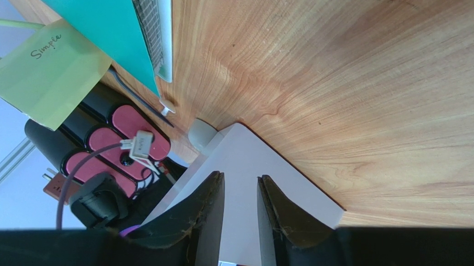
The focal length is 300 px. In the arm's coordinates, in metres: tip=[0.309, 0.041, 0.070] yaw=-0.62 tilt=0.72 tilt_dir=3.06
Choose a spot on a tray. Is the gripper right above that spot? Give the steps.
Tray: pixel (293, 182)
Going straight down, the gripper lands at: (301, 92)
Error right in the picture ≈ 0.025 m (measured parallel to the ground, though from here the point appears left of the landing spot)
Error up in the picture ≈ -0.128 m
Picture right, in the arm's axes = (cos(yaw), sin(yaw)) = (cos(-0.62), sin(-0.62)) = (0.814, -0.581)
Picture up, in the arm's axes = (-sin(yaw), cos(yaw)) = (0.581, 0.814)
Move = error right · picture right + error up · picture up = 0.025 · (0.814, -0.581) + (-0.128) · (0.581, 0.814) = (-0.054, -0.119) m
New position = tip + move = (0.309, 0.041) + (-0.054, -0.119) = (0.255, -0.078) m
Distance to move = √((-0.054)² + (-0.119)²) = 0.131 m
Lined up (within 0.02 m)? 0.131 ≥ 0.02, so no
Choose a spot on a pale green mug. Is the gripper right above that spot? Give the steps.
Pale green mug: pixel (41, 65)
Going straight down, the gripper lands at: (301, 92)
Error right in the picture ≈ -0.239 m
Error up in the picture ≈ -0.098 m (measured parallel to the ground, though from here the point appears above the landing spot)
Picture right, in the arm's axes = (cos(yaw), sin(yaw)) = (cos(-0.62), sin(-0.62)) = (0.814, -0.581)
Picture up, in the arm's axes = (-sin(yaw), cos(yaw)) = (0.581, 0.814)
Move = error right · picture right + error up · picture up = -0.239 · (0.814, -0.581) + (-0.098) · (0.581, 0.814) = (-0.251, 0.059) m
New position = tip + move = (0.309, 0.041) + (-0.251, 0.059) = (0.058, 0.100) m
Distance to move = √((-0.251)² + 0.059²) = 0.258 m
Lined up (within 0.02 m)? 0.258 ≥ 0.02, so no
